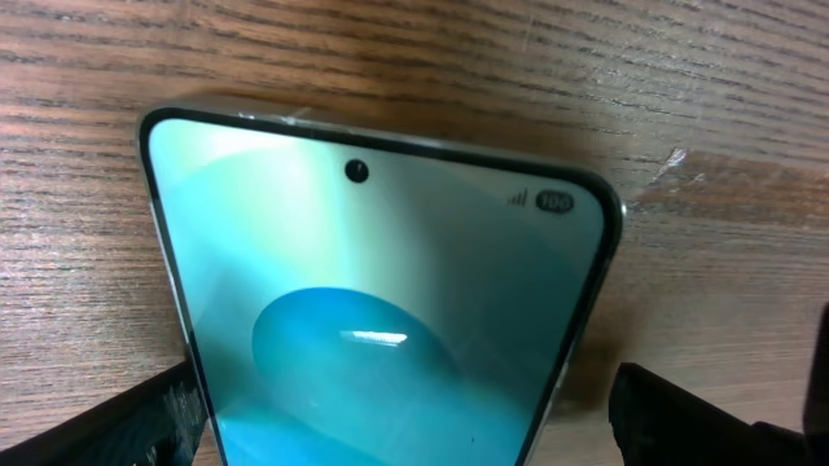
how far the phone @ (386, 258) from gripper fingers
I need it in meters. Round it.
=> My estimate: 0.04 meters.
